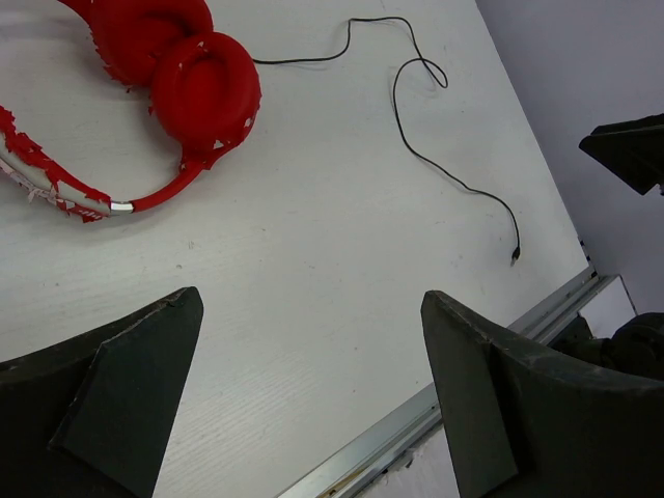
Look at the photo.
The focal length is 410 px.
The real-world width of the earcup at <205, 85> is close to 0.083 metres.
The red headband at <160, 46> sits 0.298 metres from the camera.
